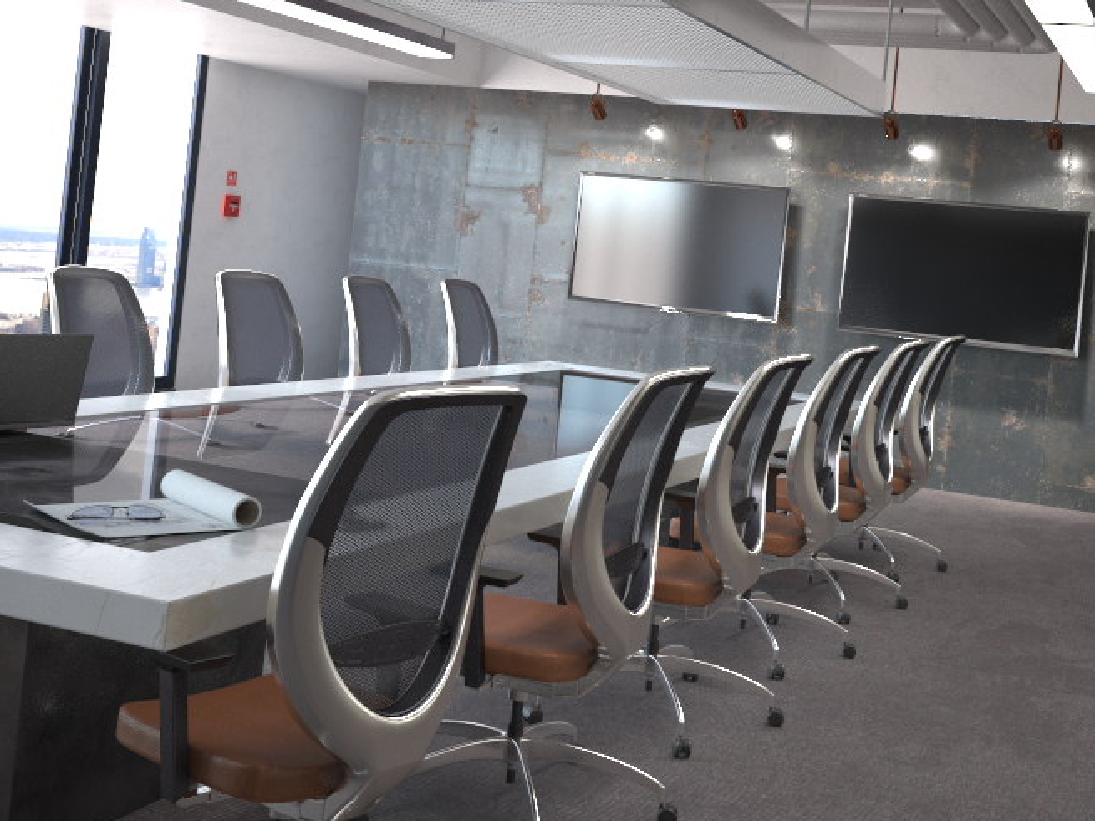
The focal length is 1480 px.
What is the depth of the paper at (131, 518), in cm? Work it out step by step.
Edges: (39, 512), (253, 497)
True size ≈ 46.6 cm
Size in pixels = √((253 - 39)² + (512 - 497)²) = 215 px
Depth = focal length · true size / size in pixels = 1480 · 46.6 / 215 = 320.8 cm
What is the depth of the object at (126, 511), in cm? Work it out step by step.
Edges: (68, 515), (165, 515)
True size ≈ 20.6 cm
Size in pixels = 165 - 68 = 97 px
Depth = focal length · true size / size in pixels = 1480 · 20.6 / 97 = 314.3 cm
